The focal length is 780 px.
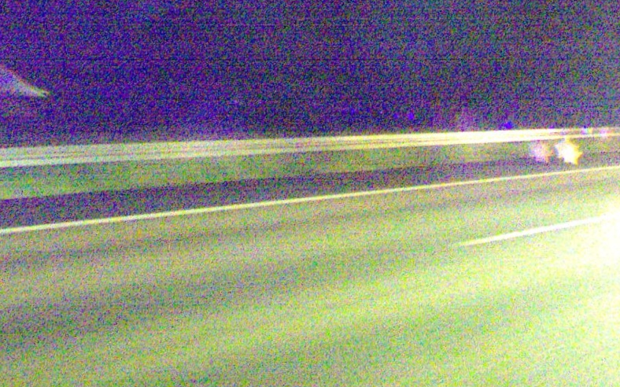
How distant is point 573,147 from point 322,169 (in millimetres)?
10628

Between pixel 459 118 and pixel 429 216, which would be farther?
pixel 459 118

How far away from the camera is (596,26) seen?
30.7 meters

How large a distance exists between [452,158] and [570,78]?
43483 millimetres

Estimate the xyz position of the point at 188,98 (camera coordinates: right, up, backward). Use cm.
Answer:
(-378, 283, -2398)

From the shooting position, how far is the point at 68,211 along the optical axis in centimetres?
1047

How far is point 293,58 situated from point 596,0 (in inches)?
577

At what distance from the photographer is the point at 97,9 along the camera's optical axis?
21585 mm

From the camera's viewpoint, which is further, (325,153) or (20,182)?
(325,153)

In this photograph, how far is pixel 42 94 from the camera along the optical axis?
1947 cm

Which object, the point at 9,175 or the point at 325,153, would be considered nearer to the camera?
the point at 9,175

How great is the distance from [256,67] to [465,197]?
10765 mm

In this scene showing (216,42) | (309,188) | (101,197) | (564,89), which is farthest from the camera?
(564,89)

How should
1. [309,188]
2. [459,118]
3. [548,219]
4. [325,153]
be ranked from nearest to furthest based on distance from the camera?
[548,219] → [309,188] → [325,153] → [459,118]

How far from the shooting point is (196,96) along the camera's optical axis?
24668mm

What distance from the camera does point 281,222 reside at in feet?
32.3

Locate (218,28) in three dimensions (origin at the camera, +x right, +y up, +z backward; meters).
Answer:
(-2.74, 4.74, -22.92)

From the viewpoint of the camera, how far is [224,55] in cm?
2419

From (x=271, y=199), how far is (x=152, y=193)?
2.22 metres

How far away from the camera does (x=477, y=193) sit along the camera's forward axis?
42.6 feet

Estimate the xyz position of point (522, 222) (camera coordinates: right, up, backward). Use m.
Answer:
(2.62, -0.33, -9.85)

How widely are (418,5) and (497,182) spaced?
641 inches

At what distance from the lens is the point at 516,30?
34357 mm
